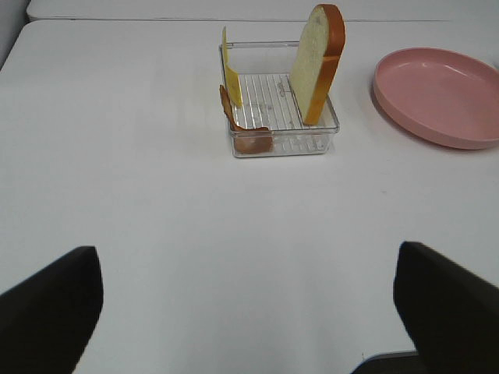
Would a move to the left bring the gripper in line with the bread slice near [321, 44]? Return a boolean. false
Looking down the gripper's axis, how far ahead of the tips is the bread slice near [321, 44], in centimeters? 38.1
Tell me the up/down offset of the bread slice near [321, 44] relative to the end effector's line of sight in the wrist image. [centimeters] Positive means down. -4.9
